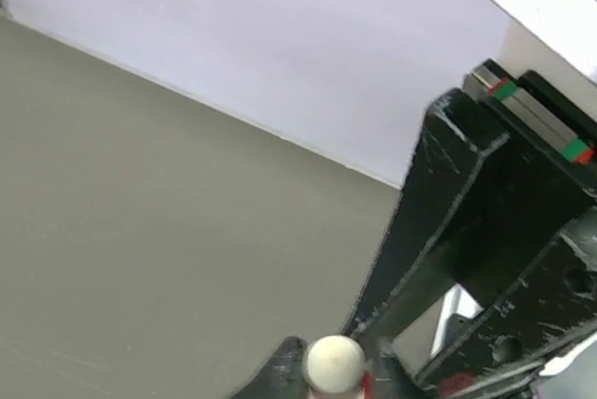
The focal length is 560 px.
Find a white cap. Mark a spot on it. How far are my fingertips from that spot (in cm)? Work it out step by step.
Where the fingertips would meet: at (336, 350), depth ≈ 14.9 cm
White cap: at (333, 362), depth ≈ 13.6 cm
Forward = object depth - fingertip depth = 13.6 - 14.9 = -1.3 cm
Right of the fingertips ≈ -0.1 cm
Down from the fingertips ≈ 0.1 cm
Total distance = √(forward² + right² + down²) = √((-1.3)² + (-0.1)² + 0.1²) = 1.3 cm
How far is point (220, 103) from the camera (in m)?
0.763
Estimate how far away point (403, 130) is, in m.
0.726
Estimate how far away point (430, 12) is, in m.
0.601
